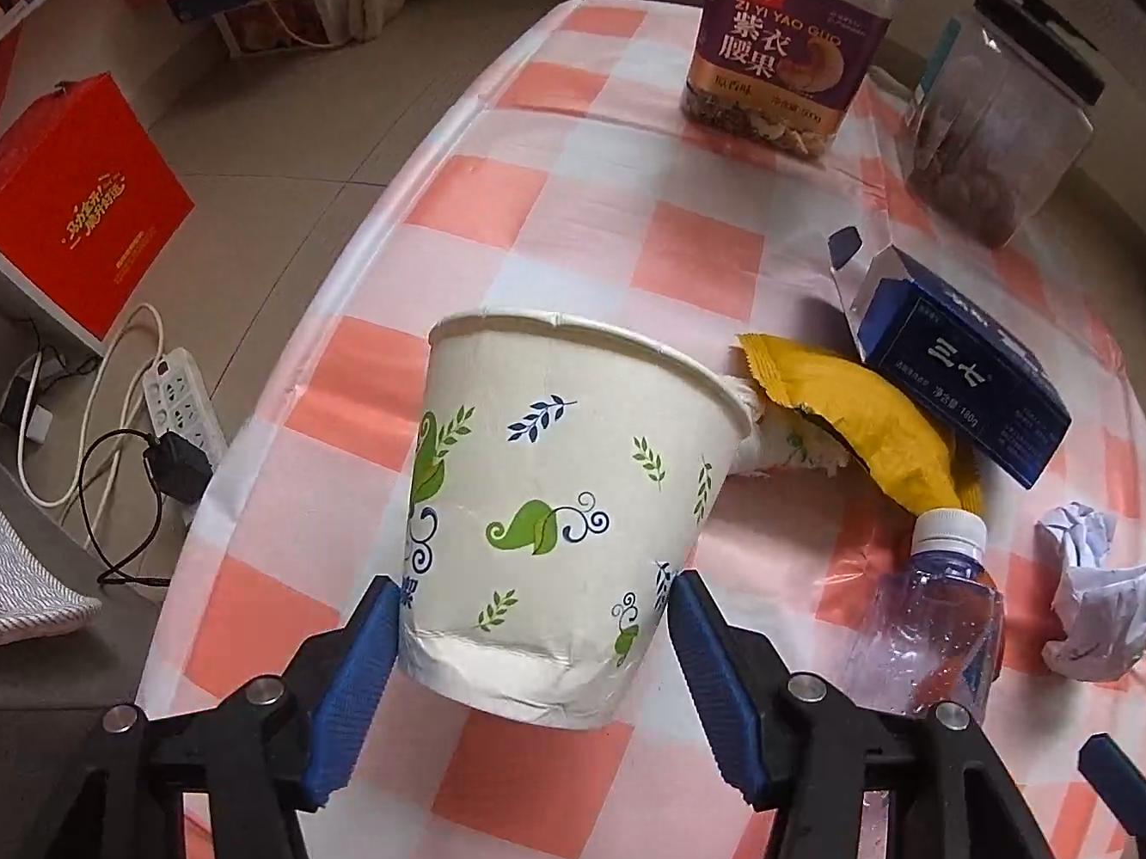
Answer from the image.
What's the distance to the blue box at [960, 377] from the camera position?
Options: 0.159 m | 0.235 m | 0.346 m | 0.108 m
0.159 m
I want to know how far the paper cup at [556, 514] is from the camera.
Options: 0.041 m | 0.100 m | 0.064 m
0.100 m
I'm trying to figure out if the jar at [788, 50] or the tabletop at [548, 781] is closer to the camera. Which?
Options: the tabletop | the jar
the tabletop
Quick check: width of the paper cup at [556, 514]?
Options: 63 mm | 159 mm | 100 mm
63 mm
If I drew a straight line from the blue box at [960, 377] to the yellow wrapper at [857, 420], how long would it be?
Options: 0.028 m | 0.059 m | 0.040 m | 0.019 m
0.059 m
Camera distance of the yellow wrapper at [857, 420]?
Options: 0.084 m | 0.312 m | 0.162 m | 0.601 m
0.162 m
